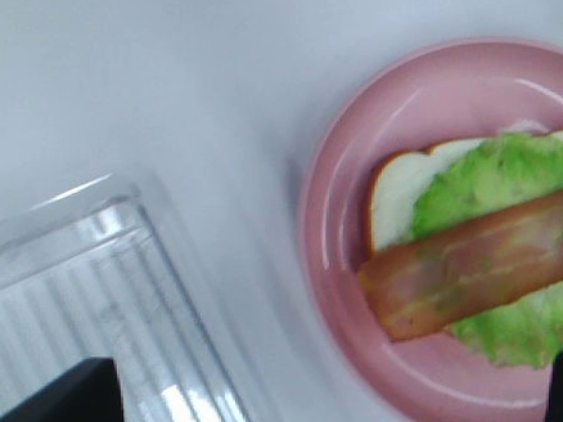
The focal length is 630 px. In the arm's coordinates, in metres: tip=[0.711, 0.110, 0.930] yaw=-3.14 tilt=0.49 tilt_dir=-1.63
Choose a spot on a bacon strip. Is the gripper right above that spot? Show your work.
Bacon strip: at (481, 264)
Where the gripper would land: (310, 343)
Offset right in the picture ~ 0.078 m
Offset up in the picture ~ 0.040 m
Picture right, in the arm's axes = (cos(yaw), sin(yaw)) = (cos(-3.14), sin(-3.14)) = (-1.000, -0.002)
Picture up, in the arm's axes = (-sin(yaw), cos(yaw)) = (0.002, -1.000)
Move = offset right * picture right + offset up * picture up = 0.078 * (-1.000, -0.002) + 0.040 * (0.002, -1.000) = (-0.078, -0.040) m
Goal = tip + move = (0.711, 0.110) + (-0.078, -0.040) = (0.633, 0.070) m
Length of the move = sqrt((-0.078)**2 + (-0.040)**2) = 0.088 m
Lined up (within 0.02 m)? 0.088 >= 0.02, so no
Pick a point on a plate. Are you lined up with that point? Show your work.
Plate: at (478, 86)
Where the gripper would land: (310, 343)
Offset right in the picture ~ 0.086 m
Offset up in the picture ~ 0.136 m
Picture right, in the arm's axes = (cos(yaw), sin(yaw)) = (cos(-3.14), sin(-3.14)) = (-1.000, -0.002)
Picture up, in the arm's axes = (-sin(yaw), cos(yaw)) = (0.002, -1.000)
Move = offset right * picture right + offset up * picture up = 0.086 * (-1.000, -0.002) + 0.136 * (0.002, -1.000) = (-0.086, -0.136) m
Goal = tip + move = (0.711, 0.110) + (-0.086, -0.136) = (0.625, -0.026) m
Length of the move = sqrt((-0.086)**2 + (-0.136)**2) = 0.161 m
Lined up (within 0.02 m)? 0.161 >= 0.02, so no
